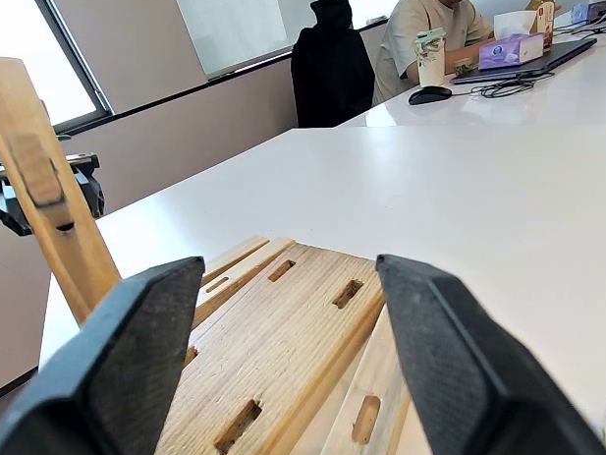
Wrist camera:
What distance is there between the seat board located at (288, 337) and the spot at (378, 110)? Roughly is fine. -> About 854 millimetres apart.
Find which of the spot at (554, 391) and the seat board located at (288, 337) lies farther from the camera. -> The seat board located at (288, 337) is the more distant one.
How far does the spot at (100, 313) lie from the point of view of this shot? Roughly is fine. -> I'd say 63 millimetres.
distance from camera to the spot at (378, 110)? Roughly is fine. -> Depth: 921 millimetres.
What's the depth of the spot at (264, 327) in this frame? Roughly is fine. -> Its depth is about 240 millimetres.
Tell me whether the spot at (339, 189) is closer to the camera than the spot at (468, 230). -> no
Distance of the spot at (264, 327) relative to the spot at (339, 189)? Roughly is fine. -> Around 330 millimetres.
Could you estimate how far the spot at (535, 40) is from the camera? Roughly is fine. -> Around 800 millimetres.
